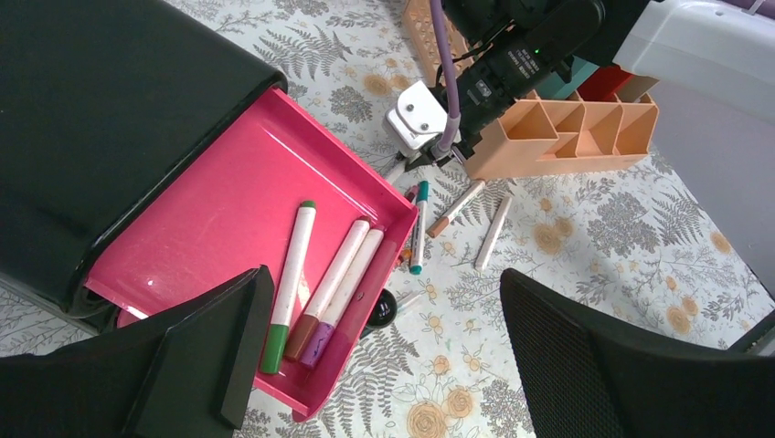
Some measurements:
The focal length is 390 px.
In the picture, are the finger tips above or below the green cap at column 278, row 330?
Above.
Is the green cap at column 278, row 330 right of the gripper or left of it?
Left.
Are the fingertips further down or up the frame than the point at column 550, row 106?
Down.
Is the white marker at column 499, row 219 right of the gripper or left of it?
Right.
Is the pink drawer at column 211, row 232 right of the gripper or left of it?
Left.
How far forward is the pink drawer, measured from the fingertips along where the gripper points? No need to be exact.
About 0.08 meters.
